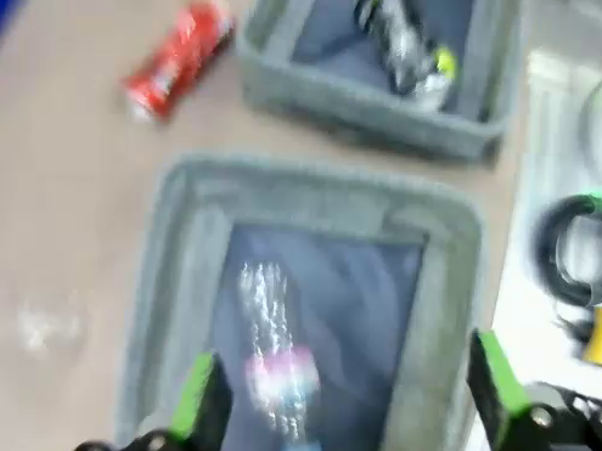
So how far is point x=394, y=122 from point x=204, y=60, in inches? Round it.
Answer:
around 7 inches
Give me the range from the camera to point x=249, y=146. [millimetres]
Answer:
around 394 millimetres
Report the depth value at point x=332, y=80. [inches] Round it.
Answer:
around 12 inches
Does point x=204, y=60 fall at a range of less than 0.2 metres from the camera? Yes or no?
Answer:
no
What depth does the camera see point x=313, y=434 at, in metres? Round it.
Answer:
around 0.34 metres
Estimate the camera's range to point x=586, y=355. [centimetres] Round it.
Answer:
around 47 centimetres
